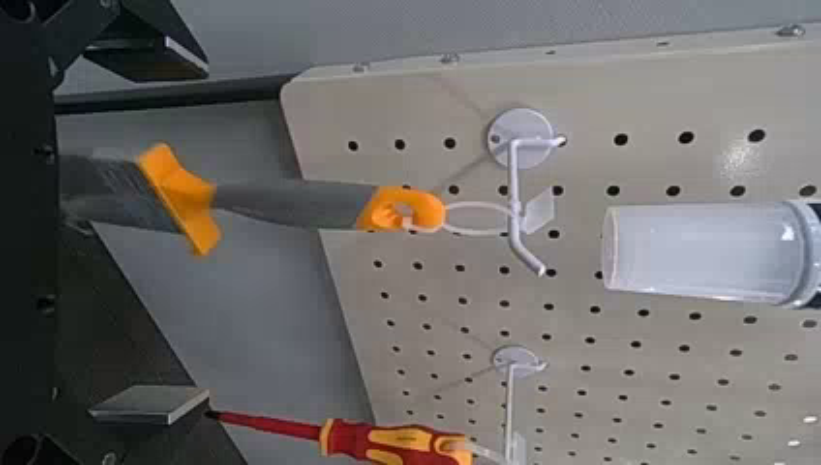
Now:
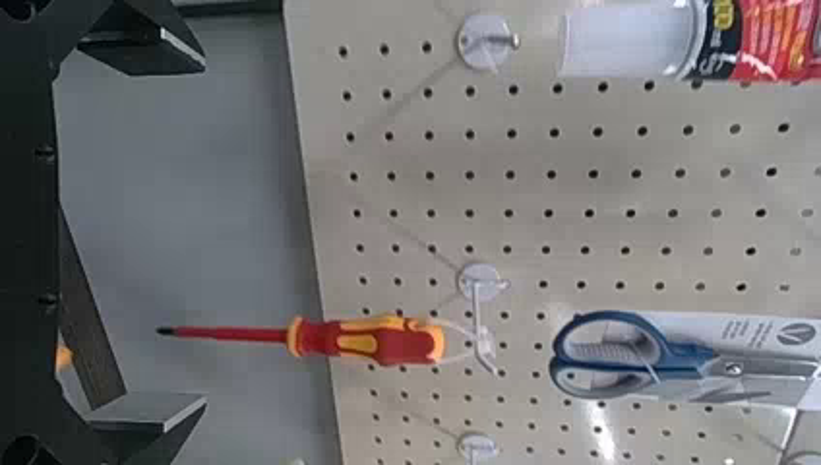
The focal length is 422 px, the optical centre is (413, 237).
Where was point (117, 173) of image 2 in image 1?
[152, 232]
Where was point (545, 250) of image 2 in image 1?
[589, 341]
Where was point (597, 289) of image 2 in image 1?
[647, 378]
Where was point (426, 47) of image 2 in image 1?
[450, 143]
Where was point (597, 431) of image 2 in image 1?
out of view
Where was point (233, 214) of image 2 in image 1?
[265, 271]
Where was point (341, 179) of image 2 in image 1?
[365, 265]
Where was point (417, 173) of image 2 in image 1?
[446, 265]
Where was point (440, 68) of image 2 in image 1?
[467, 166]
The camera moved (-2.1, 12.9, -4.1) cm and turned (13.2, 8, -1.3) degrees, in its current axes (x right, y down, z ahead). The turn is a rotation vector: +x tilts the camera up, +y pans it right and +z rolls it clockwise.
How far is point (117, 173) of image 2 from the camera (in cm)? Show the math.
Same point in image 1: (152, 232)
Lens distortion: small
Corrected for the turn = (152, 232) rotated by (-13.2, -8, 1.3) degrees = (53, 328)
Shift in y = 328 - 173 = 155 px
Pixels from centre = 328 - 237 = 91 px
Depth = (focal length * move down - pixels from centre * move ahead) / shift = (422 * 12.9 - 91 * (-4.1)) / 155 = (5443.8 - (-373.1)) / 155 = 5816.9 / 155 = 37.5 cm
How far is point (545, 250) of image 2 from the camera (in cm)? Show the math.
Same point in image 1: (589, 341)
Lens distortion: small
Corrected for the turn = (589, 341) rotated by (-13.2, -8, 1.3) degrees = (532, 448)
Shift in y = 448 - 250 = 198 px
Pixels from centre = 448 - 237 = 211 px
Depth = (focal length * move down - pixels from centre * move ahead) / shift = (422 * 12.9 - 211 * (-4.1)) / 198 = (5443.8 - (-865.1)) / 198 = 6308.9 / 198 = 31.9 cm
